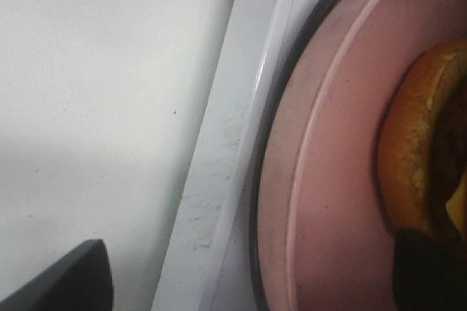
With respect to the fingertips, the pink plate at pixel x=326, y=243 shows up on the right side of the frame.
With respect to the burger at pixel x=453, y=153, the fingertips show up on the left side of the frame.
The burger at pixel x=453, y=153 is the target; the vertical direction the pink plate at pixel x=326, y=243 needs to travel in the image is up.
